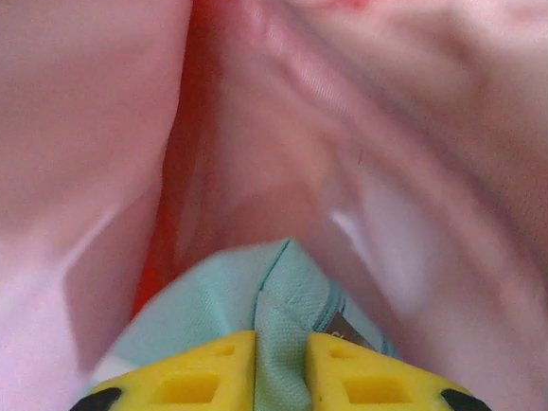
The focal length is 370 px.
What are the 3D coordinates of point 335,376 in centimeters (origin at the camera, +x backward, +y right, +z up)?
(-6.8, 1.1, -3.2)

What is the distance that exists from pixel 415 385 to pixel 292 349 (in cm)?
3.2

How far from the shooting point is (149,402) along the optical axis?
0.061 meters

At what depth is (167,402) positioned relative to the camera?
0.069 m

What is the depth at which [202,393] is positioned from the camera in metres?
0.072

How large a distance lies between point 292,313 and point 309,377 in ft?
0.051

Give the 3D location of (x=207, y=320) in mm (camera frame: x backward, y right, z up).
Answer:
(-96, -17, -30)

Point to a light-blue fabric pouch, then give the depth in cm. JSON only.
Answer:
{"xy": [214, 300], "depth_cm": 9.8}

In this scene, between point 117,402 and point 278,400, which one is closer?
point 117,402

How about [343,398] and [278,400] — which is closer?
[343,398]

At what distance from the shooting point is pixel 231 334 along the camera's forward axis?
0.088m

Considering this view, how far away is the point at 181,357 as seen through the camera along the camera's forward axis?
0.076 m

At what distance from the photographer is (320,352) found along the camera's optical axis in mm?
78

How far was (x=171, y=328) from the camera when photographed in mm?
97

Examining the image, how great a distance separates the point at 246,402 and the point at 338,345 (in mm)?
23

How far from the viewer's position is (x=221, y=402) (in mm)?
60
